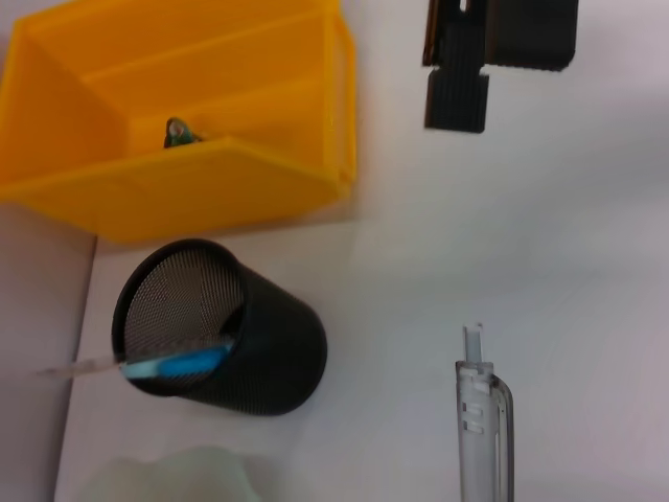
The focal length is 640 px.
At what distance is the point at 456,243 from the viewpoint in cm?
39.3

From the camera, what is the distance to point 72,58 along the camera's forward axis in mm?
463

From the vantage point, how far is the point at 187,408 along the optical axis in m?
0.427

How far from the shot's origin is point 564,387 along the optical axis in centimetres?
34.1

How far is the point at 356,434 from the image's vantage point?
0.376 metres

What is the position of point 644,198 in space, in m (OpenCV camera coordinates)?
(0.177, -0.031, 0.358)

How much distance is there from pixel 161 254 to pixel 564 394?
0.228 m

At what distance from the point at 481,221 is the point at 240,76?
0.214 m

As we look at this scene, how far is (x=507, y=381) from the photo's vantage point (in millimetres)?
353

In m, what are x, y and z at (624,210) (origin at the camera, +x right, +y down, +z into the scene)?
(0.166, -0.024, 0.360)

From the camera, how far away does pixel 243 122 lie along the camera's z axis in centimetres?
49.3

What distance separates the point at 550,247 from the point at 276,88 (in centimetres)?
23.9

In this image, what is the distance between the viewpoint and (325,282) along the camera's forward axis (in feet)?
1.374

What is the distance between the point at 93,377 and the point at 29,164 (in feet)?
0.514

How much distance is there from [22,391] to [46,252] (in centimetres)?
9.8

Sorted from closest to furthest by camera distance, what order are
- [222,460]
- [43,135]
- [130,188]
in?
[222,460], [130,188], [43,135]

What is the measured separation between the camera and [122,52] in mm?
458

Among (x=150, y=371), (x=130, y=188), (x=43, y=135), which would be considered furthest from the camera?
(x=43, y=135)

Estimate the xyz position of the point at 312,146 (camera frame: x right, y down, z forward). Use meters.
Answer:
(-0.011, -0.077, 0.459)

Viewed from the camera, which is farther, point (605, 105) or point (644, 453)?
point (605, 105)

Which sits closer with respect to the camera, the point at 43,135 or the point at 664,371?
the point at 664,371

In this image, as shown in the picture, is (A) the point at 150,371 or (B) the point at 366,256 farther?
(B) the point at 366,256

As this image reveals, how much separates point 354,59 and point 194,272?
187 mm
